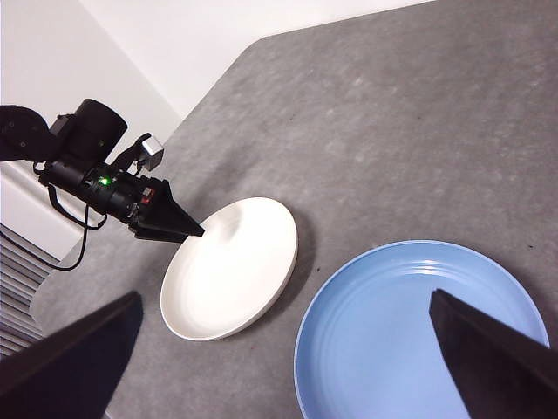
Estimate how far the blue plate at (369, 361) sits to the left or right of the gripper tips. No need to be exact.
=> 7 centimetres to the right or so.
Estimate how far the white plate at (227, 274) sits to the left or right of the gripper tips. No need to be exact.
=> 7 centimetres to the left or so.
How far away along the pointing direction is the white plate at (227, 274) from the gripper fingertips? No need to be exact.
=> That'd be 33 centimetres.
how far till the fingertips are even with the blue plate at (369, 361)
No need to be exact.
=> 16 centimetres in the pointing direction.
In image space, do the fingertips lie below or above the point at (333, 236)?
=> The fingertips appear below the point at (333, 236) in the picture.
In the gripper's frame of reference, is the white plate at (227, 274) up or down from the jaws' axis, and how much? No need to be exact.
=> Go 18 centimetres down.
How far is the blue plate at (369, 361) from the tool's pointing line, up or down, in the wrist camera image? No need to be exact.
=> 17 centimetres down.
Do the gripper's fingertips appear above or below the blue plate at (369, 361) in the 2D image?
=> The gripper's fingertips appear above the blue plate at (369, 361) in the 2D image.
